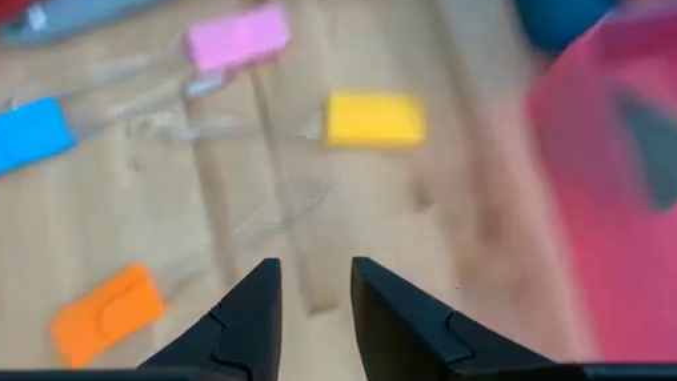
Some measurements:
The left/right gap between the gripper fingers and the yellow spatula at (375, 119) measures 1.7 in to the right.
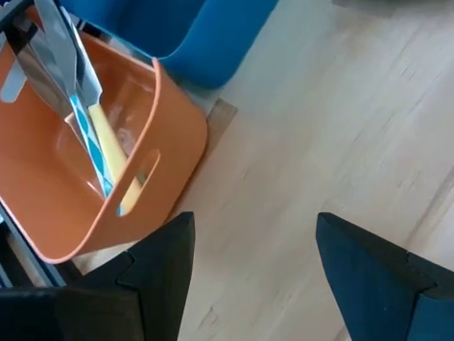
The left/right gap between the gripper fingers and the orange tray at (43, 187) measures 6.8 in to the left.
